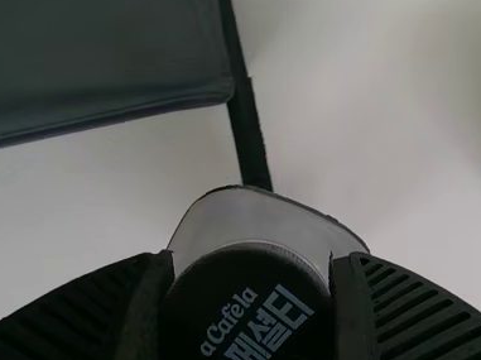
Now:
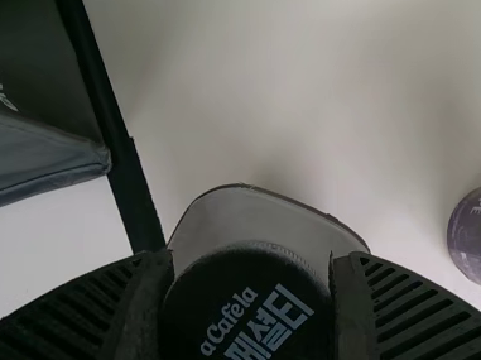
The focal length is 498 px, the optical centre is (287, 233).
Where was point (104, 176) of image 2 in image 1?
[224, 104]
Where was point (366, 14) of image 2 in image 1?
[446, 3]
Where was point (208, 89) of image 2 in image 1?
[316, 46]
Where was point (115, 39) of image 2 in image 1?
[245, 0]
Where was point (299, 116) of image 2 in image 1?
[387, 75]
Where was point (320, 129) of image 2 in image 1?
[402, 87]
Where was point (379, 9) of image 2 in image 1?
[456, 0]
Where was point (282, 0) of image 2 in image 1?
out of view
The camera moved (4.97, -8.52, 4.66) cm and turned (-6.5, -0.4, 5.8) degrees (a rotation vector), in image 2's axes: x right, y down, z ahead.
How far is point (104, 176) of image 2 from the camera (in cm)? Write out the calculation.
Match in image 1: (224, 104)
Lens distortion: small
With the camera's turn undone = (224, 104) rotated by (6.5, 0.4, -5.8) degrees = (209, 49)
Parallax in y = 49 − 176 = -127 px
Pixels from centre = 49 − 233 = -184 px
Depth = (focal length × move down − pixels from centre × move ahead) ÷ parallax = (498 × (-8.52) − (-184) × 4.66) ÷ (-127) = (-4242.96 − (-857.44)) ÷ (-127) = -3385.52 ÷ (-127) = 26.7 cm
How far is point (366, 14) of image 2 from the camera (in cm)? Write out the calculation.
Match in image 1: (446, 3)
Lens distortion: small
With the camera's turn undone = (446, 3) rotated by (6.5, 0.4, -5.8) degrees = (432, -87)
Parallax in y = -87 − 14 = -101 px
Pixels from centre = -87 − 233 = -320 px
Depth = (focal length × move down − pixels from centre × move ahead) ÷ parallax = (498 × (-8.52) − (-320) × 4.66) ÷ (-101) = (-4242.96 − (-1491.2)) ÷ (-101) = -2751.76 ÷ (-101) = 27.2 cm
